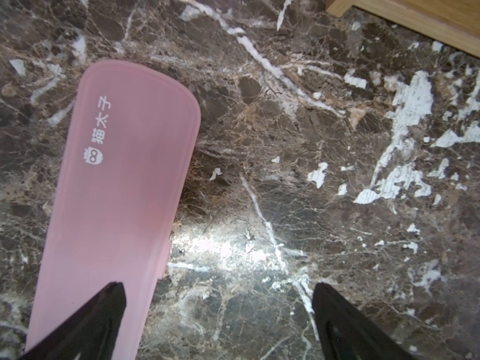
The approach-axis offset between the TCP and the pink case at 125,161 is 5.2 centimetres.
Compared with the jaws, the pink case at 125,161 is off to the left.
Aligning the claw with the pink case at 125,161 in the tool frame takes 5.6 centimetres to the left and 4.1 centimetres up.
